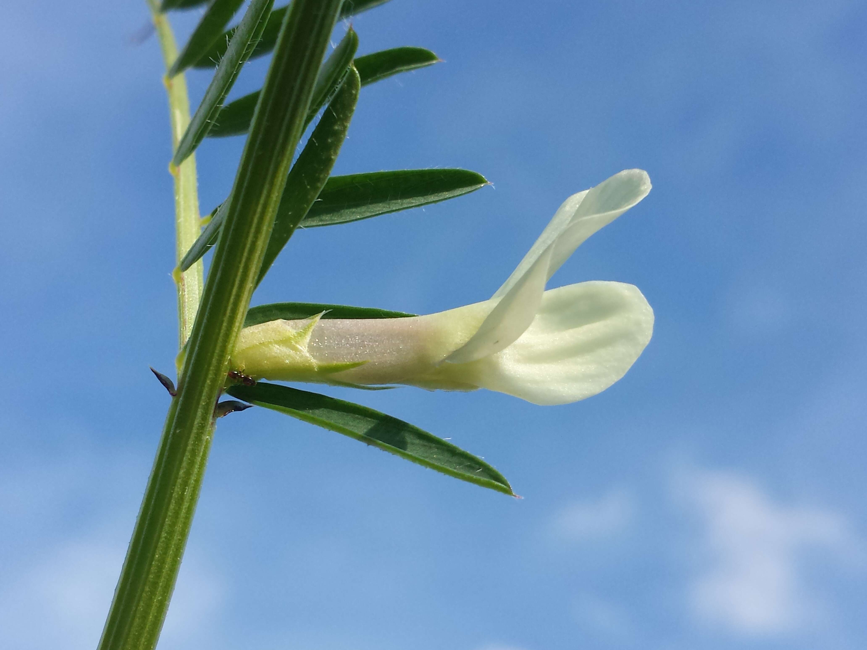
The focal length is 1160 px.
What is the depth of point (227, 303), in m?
0.059
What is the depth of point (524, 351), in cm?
7.3
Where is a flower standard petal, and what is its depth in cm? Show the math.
Pixel: (582, 219)
Edges: (493, 295), (644, 171)
Size in the image = √((644 - 493)² + (295 - 171)²) = 195 px
Actual size ≈ 1.2 cm
Distance from the camera = focal length · actual size / size in the image = 1160 · 1.2 / 195 = 7.1 cm
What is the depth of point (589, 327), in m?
0.073
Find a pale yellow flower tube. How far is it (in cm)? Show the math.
Pixel: (488, 329)
Edges: (238, 371), (637, 291)
Size in the image = √((637 - 238)² + (371 - 291)²) = 407 px
Actual size ≈ 2.5 cm
Distance from the camera = focal length · actual size / size in the image = 1160 · 2.5 / 407 = 7.1 cm
